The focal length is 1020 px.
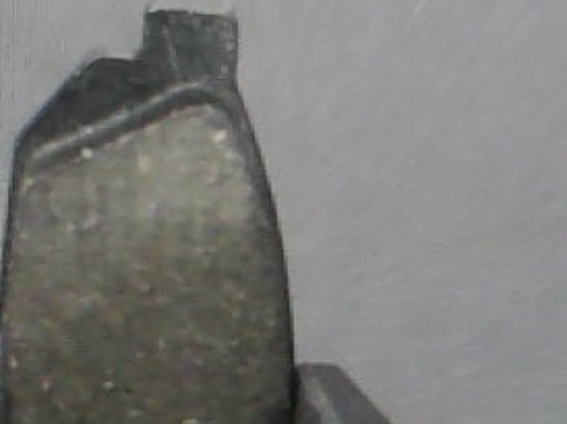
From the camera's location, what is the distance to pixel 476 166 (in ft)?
1.12

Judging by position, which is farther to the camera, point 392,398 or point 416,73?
point 416,73

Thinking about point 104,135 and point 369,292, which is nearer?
point 104,135

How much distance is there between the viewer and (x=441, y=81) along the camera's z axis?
356mm

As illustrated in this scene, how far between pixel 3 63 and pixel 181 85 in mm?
272

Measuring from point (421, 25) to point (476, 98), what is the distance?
3.5 centimetres

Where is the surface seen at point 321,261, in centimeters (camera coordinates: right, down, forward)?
(1.2, 1.5, 32.3)

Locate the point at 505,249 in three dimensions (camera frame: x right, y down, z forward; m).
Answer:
(0.067, 0.011, 0.326)

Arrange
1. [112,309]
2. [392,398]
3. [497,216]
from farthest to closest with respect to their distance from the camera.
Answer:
[497,216]
[392,398]
[112,309]

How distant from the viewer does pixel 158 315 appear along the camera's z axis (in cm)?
10.5

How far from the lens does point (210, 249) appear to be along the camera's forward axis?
4.16 inches

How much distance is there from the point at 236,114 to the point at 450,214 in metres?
0.23

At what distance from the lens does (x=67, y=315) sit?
0.338 feet

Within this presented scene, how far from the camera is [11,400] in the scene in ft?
0.34

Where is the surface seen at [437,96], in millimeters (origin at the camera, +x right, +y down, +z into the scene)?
(51, -39, 354)

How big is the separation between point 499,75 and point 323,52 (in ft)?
0.19

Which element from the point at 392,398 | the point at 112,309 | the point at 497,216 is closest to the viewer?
the point at 112,309

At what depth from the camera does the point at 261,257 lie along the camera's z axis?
10.8cm

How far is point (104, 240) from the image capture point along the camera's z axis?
103 millimetres

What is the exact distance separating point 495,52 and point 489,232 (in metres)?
0.07

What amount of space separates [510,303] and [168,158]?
0.750 ft

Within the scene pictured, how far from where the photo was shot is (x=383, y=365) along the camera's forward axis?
1.010 ft
